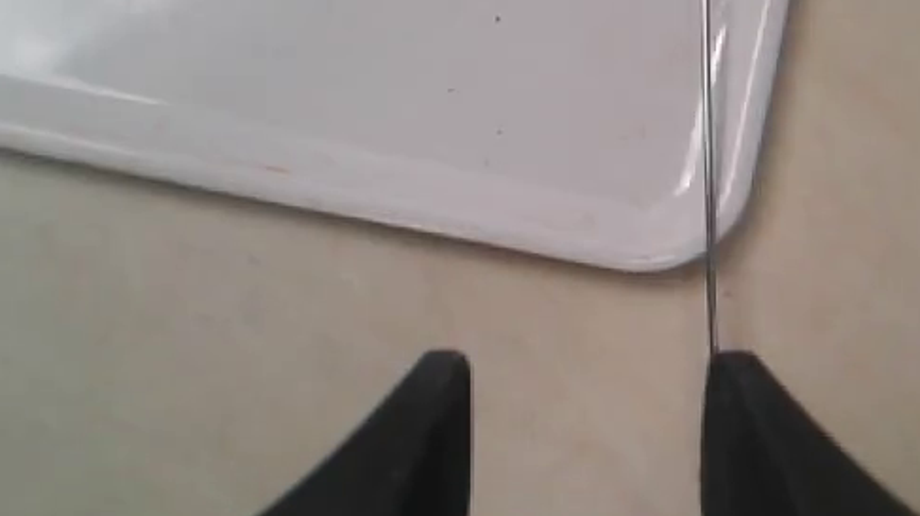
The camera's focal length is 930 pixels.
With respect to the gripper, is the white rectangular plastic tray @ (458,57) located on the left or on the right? Left
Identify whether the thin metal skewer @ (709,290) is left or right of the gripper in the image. Right
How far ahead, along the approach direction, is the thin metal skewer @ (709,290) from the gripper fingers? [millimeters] Roughly 129mm
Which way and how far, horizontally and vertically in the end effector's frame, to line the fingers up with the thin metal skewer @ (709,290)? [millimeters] Right by 34mm, then down by 50mm
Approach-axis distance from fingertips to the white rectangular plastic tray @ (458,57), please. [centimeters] Roughly 14.5cm
